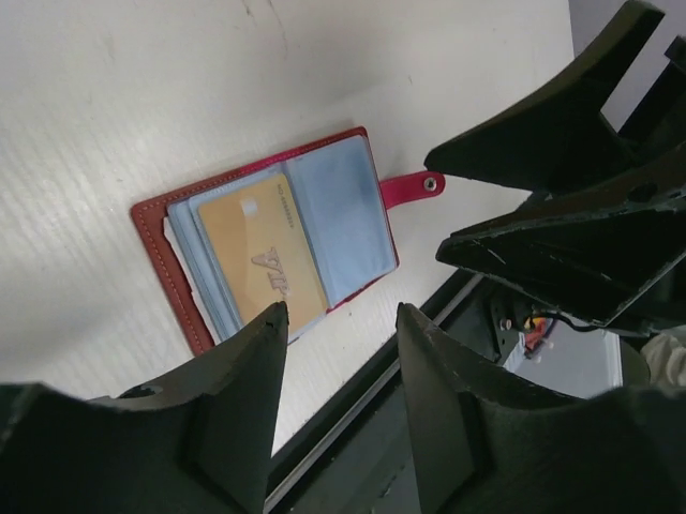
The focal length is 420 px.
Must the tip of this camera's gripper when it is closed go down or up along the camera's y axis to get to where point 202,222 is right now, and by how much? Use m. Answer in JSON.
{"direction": "up", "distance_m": 0.037}

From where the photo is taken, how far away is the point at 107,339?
181mm

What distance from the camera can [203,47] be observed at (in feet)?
0.66

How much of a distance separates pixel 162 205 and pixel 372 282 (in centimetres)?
14.7

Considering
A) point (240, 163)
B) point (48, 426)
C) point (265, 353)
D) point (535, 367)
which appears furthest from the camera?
point (535, 367)

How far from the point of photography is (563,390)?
597mm

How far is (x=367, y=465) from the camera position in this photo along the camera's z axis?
0.30m

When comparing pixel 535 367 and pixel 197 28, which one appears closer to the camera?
pixel 197 28

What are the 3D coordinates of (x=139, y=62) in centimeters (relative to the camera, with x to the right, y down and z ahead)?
(-9.0, -8.8, 18.3)

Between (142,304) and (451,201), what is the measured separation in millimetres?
267

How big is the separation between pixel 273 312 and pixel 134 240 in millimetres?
93

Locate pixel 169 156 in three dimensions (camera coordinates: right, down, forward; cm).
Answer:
(-8.2, -5.0, 19.5)

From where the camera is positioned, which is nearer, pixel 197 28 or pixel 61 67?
pixel 61 67

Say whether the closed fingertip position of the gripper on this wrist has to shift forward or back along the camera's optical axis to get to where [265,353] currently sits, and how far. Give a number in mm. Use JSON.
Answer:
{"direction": "back", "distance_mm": 38}

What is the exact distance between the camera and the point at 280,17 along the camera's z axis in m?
0.23

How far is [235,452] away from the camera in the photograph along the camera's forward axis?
8.3cm

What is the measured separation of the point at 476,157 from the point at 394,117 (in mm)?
95

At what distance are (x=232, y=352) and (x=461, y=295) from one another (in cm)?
32.4

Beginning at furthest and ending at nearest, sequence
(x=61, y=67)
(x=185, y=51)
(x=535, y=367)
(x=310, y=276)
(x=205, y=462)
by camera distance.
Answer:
1. (x=535, y=367)
2. (x=310, y=276)
3. (x=185, y=51)
4. (x=61, y=67)
5. (x=205, y=462)

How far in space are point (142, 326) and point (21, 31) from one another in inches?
4.83

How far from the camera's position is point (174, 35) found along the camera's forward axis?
0.19 m

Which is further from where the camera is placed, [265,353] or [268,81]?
[268,81]

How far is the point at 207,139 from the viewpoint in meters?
0.21

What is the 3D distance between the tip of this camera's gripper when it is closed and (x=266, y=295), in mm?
84

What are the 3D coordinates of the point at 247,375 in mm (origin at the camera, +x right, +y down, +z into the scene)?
(-22, 24, 92)

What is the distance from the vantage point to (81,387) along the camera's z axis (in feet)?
0.57

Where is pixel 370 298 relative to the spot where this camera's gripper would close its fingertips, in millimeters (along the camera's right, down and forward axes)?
(19, 7, 152)
